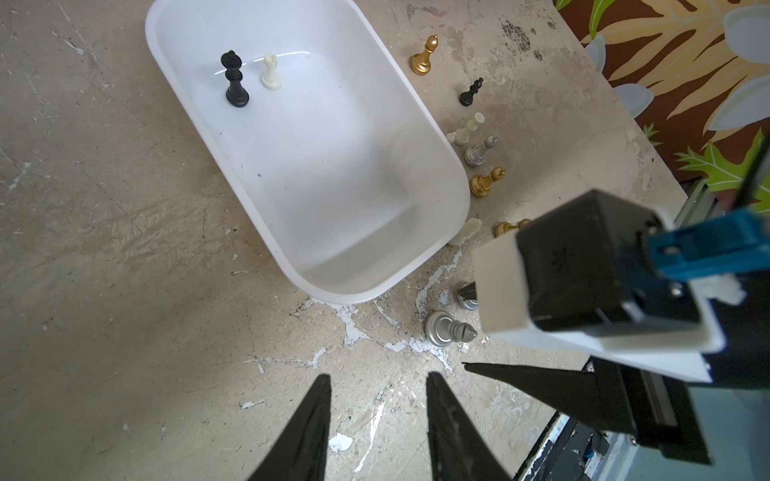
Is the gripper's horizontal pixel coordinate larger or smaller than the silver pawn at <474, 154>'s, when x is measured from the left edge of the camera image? Smaller.
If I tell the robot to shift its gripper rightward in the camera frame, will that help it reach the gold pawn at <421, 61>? Yes.
